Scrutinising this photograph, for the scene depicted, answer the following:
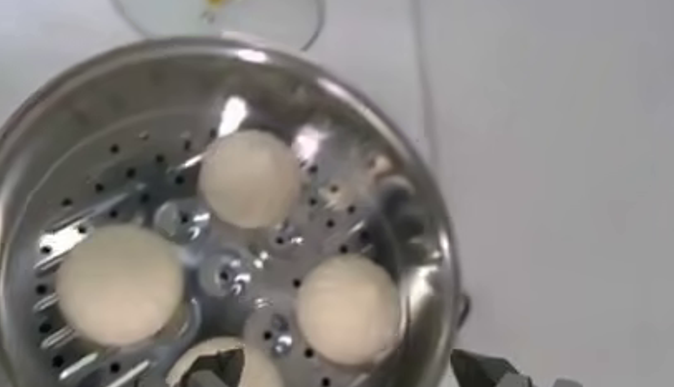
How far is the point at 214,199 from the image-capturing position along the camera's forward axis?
15.28 inches

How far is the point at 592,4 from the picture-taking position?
485mm

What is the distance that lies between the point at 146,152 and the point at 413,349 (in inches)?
9.41

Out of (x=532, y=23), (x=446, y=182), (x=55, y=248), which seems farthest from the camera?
(x=446, y=182)

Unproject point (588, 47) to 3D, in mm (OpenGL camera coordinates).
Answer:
(214, 124, -482)

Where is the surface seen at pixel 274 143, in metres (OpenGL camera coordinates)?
(-0.045, 0.035, -0.394)

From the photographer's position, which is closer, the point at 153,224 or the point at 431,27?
the point at 153,224

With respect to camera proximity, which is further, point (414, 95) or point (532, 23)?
point (414, 95)

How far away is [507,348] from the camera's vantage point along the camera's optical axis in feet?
1.88

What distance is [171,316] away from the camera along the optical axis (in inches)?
13.46

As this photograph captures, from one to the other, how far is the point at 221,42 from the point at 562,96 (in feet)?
1.00

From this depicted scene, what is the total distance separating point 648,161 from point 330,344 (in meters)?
0.27

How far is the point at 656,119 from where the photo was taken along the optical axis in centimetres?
40.3

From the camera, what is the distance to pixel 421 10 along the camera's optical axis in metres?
0.84

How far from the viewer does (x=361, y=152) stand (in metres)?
0.43

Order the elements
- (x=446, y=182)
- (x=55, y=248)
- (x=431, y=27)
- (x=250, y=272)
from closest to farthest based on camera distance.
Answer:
(x=55, y=248), (x=250, y=272), (x=446, y=182), (x=431, y=27)

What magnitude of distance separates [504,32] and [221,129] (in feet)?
1.13

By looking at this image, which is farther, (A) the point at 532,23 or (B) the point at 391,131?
(A) the point at 532,23

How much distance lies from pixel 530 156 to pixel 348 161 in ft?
0.64

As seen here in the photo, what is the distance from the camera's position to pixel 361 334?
0.36 m

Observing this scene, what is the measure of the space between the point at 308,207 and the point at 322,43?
1.245 ft

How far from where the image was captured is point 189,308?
14.30 inches

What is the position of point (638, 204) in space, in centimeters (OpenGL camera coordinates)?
(22.2, -0.9, -40.8)
